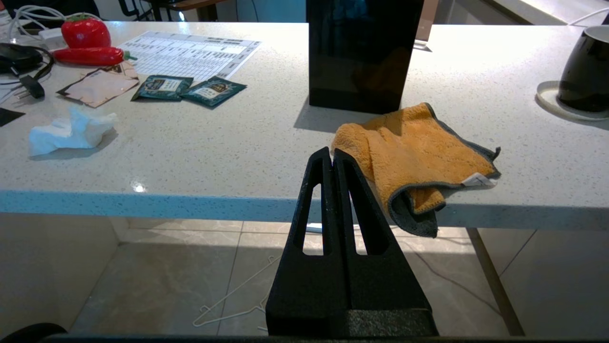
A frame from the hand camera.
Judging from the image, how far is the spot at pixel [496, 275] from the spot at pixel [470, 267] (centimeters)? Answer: Estimated: 9.4cm.
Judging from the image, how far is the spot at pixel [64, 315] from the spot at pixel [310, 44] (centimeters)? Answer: Estimated: 131.3cm.
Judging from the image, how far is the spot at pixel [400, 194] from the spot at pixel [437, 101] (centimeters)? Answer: Estimated: 25.6cm.
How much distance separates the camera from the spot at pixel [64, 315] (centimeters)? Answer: Close to 110.9cm.
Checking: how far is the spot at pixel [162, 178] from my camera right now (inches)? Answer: The camera is 13.7in from the spot at pixel [162, 178].
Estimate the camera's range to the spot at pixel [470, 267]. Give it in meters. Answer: Looks like 1.224m.
